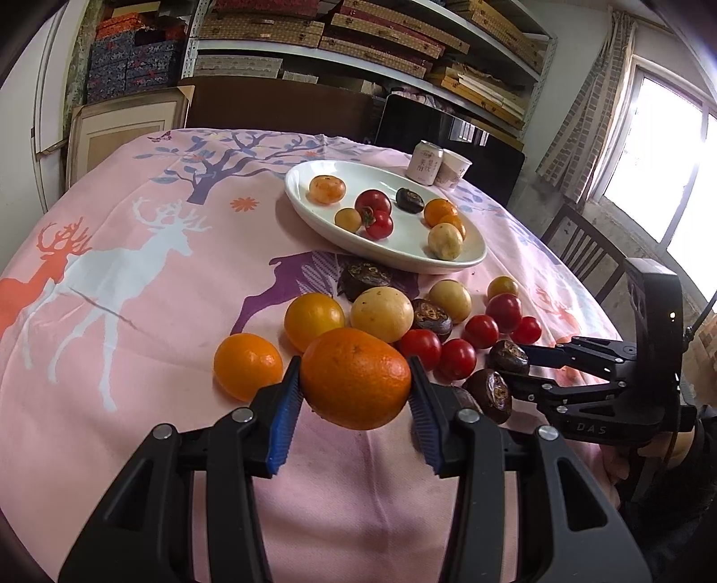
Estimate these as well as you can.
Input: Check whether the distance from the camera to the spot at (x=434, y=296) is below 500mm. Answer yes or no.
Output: Yes
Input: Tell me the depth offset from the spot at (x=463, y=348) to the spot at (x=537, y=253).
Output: 269mm
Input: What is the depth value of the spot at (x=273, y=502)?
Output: 98mm
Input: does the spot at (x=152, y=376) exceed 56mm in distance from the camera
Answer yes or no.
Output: Yes
